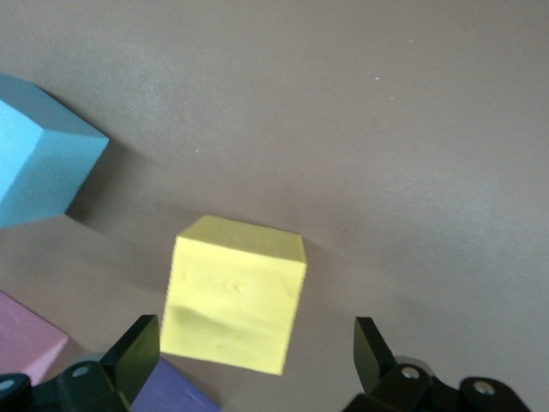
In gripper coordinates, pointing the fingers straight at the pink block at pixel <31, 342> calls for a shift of 0.144 m to the left and 0.025 m down.
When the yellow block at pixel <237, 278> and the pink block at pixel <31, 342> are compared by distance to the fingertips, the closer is the yellow block.
